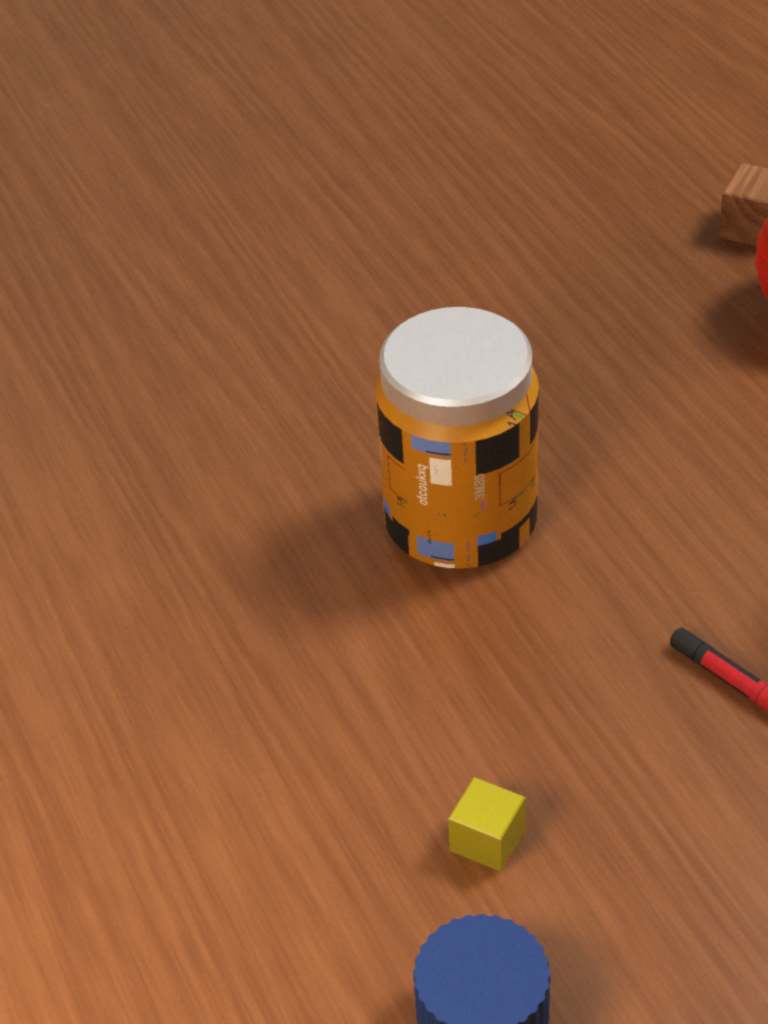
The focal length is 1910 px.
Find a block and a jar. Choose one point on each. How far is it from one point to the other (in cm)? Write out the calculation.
Block: pixel (487, 824), depth: about 74.6 cm
Jar: pixel (458, 437), depth: about 81.2 cm
Offset across the image: about 15.4 cm
Depth offset = 81.2 - 74.6 = 6.6 cm
Distance = sqrt(offset across the image^2 + depth offset^2) = sqrt(15.4^2 + 6.6^2) = 16.8 cm
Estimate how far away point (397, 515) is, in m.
0.864
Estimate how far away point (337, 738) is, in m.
0.809
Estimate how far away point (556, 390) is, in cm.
96.0
